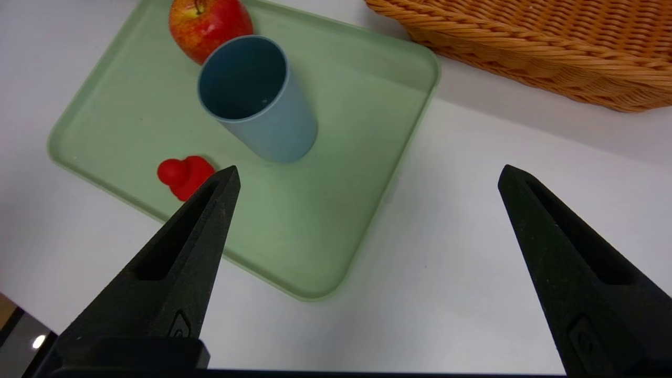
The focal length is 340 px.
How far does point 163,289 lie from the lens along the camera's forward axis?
7.0cm

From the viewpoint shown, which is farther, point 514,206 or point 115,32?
point 115,32

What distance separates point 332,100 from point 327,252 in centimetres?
15.4

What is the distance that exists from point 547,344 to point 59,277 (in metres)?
0.459

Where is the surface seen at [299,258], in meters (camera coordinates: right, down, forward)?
(-0.035, 0.061, 0.310)

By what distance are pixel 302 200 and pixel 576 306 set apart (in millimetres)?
266

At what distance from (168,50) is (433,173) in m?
0.342

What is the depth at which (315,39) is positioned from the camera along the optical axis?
37.4cm

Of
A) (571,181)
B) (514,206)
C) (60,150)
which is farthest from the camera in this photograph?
(60,150)

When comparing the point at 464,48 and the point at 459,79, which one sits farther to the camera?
the point at 459,79

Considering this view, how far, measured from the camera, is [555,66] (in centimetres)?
26.1

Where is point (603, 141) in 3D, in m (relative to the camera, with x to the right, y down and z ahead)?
(0.232, -0.044, 0.295)

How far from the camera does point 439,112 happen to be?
1.078 feet

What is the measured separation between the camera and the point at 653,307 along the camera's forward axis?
0.208 ft

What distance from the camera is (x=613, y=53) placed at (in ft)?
0.735

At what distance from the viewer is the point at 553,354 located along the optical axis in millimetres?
258

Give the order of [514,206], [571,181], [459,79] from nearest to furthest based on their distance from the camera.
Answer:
[514,206] < [571,181] < [459,79]

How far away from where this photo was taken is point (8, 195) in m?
0.389

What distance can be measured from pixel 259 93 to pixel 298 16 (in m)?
0.131

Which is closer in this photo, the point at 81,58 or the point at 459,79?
the point at 459,79

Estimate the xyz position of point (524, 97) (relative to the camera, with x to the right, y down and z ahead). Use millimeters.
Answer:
(174, -88, 318)

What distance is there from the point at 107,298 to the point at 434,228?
0.266 m

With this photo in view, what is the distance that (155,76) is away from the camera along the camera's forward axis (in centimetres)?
39.8
